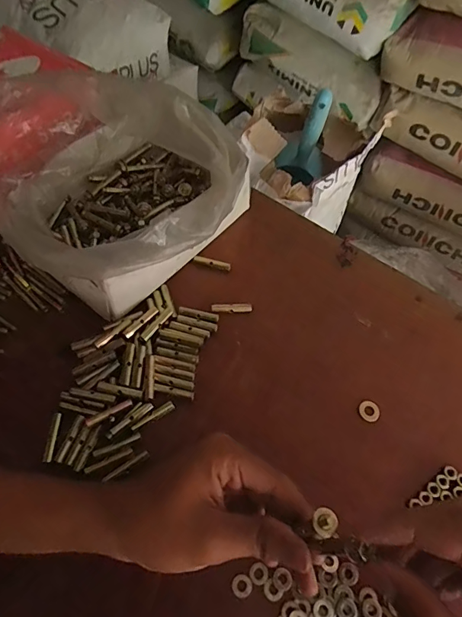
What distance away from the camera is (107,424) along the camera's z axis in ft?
1.05

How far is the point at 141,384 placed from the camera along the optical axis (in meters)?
0.33

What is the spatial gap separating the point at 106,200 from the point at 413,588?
385mm

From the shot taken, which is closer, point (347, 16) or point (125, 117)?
point (125, 117)

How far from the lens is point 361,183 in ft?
3.33

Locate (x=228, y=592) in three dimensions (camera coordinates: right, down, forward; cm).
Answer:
(-0.1, 19.1, 28.0)

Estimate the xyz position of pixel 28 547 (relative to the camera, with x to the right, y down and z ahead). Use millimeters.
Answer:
(-126, 149, 259)

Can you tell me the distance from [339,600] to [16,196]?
0.39 m

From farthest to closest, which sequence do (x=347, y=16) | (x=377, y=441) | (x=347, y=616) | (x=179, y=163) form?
(x=347, y=16) > (x=179, y=163) > (x=377, y=441) > (x=347, y=616)

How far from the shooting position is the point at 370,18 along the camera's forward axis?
75.2 cm

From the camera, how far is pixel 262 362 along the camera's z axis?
1.190 feet

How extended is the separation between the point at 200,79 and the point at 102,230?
83.8cm

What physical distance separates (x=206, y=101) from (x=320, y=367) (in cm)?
95.8

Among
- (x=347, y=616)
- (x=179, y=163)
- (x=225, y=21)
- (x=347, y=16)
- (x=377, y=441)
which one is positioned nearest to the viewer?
(x=347, y=616)

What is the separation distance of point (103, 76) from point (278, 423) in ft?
1.09

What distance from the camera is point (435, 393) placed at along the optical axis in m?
0.36

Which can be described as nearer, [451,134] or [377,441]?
[377,441]

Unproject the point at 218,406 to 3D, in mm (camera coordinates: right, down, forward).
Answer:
(-10, 79, 337)

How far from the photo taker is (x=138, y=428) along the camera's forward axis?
12.61 inches

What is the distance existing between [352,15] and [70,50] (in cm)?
51.7

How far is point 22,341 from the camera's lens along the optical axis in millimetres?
350

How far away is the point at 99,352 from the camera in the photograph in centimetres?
34.3

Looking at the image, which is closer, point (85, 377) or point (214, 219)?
point (214, 219)
